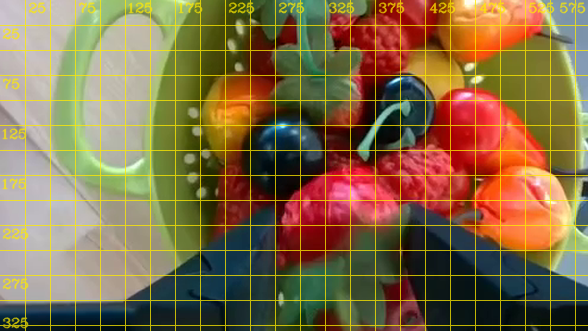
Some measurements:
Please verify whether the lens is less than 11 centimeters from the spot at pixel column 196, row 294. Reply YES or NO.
YES
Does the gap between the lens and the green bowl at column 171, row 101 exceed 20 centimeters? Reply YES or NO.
NO
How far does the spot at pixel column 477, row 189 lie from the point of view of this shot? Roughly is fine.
About 13 centimeters from the camera.
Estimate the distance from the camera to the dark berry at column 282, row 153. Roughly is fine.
Somewhere near 11 centimeters.
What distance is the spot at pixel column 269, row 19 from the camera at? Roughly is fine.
Approximately 11 centimeters.
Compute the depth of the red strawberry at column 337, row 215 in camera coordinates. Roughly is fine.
It's about 10 centimeters away.
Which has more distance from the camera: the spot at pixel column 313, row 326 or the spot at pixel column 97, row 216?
Probably the spot at pixel column 97, row 216.
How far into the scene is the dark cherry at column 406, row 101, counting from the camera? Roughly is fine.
Looks like 12 centimeters.
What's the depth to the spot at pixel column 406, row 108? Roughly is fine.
That's 12 centimeters.
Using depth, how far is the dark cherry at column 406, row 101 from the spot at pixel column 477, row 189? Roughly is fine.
Around 5 centimeters, point to point.
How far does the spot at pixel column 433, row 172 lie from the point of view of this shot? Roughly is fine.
12 centimeters from the camera.
